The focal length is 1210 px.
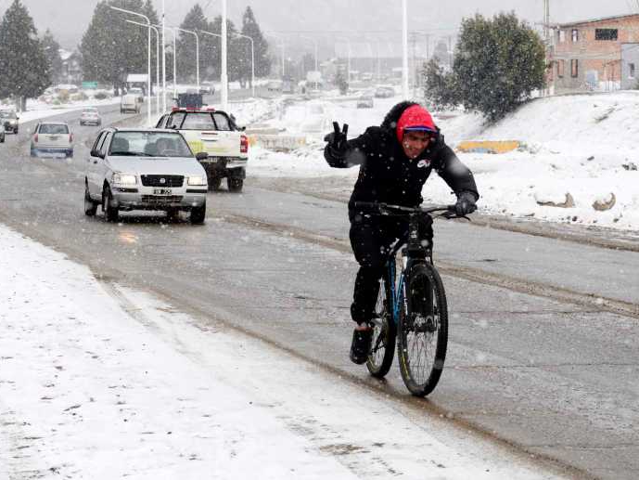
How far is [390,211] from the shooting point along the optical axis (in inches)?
283

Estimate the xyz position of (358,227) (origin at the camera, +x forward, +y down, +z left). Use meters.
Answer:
(7.42, -0.08, -0.24)

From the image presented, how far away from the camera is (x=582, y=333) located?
9.65 m

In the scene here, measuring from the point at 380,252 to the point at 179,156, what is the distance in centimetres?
1410

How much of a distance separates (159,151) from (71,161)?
2626 cm

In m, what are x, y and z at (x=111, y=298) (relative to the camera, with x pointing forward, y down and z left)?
(11.10, 0.54, 1.90)

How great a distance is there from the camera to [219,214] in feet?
73.0

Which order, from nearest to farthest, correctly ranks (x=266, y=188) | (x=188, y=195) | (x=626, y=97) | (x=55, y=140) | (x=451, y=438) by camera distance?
(x=451, y=438)
(x=188, y=195)
(x=266, y=188)
(x=55, y=140)
(x=626, y=97)

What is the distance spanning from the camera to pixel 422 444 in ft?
19.8

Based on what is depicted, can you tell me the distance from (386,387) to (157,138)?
14378 mm

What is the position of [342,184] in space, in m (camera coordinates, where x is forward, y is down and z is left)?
(31.24, -1.43, -0.60)

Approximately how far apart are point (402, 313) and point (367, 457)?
6.07 ft

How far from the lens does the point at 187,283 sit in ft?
41.4

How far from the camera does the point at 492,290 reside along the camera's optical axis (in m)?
12.3

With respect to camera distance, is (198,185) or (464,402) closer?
(464,402)

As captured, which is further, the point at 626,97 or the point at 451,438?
the point at 626,97

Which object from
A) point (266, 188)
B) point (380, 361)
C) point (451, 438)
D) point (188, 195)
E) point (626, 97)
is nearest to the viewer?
point (451, 438)

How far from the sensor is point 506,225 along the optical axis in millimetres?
19977

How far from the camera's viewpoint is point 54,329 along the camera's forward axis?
919 centimetres

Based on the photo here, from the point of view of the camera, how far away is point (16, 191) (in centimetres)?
2704

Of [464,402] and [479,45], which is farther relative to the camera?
[479,45]

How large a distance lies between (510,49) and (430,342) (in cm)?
6520

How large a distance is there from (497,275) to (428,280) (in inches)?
258
